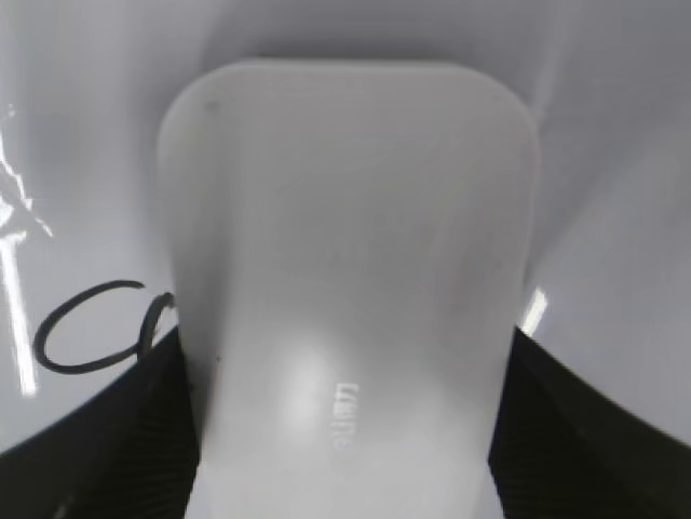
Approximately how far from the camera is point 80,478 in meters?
0.065

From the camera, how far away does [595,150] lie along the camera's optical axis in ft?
0.433

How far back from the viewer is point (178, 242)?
93 millimetres

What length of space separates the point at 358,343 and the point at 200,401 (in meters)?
0.035

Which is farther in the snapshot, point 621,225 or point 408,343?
point 621,225

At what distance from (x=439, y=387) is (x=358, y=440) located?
2.0 cm

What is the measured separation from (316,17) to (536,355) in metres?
0.084

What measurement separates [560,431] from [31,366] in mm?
165

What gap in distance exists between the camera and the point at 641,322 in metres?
0.158

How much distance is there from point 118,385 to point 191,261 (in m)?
0.024

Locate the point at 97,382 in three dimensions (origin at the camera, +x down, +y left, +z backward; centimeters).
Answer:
(4.7, 8.2, -17.5)

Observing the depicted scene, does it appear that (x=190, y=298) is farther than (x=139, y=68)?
No

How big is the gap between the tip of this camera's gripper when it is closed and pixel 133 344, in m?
0.081

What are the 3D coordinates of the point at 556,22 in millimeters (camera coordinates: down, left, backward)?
(-48, -46, -118)

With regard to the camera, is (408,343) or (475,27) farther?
(475,27)

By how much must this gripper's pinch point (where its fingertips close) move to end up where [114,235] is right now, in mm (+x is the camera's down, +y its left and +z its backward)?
(-27, 63, -27)

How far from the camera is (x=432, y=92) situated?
83 mm

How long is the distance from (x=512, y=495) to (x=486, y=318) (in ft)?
0.105

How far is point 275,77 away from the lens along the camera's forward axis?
82 mm

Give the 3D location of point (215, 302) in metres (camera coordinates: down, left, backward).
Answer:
(0.011, 0.024, -0.095)

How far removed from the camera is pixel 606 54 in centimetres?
12.1

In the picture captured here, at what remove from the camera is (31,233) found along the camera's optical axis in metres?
0.148

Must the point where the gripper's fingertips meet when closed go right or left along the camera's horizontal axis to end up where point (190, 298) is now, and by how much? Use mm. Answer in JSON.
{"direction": "left", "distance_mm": 27}

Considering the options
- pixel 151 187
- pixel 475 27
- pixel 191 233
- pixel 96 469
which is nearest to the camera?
pixel 96 469

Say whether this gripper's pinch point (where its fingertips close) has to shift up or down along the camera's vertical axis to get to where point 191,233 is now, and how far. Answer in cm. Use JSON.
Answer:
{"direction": "up", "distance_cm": 2.7}

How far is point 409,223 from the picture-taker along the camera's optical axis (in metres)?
0.090

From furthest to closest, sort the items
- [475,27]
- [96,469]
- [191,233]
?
[475,27]
[191,233]
[96,469]
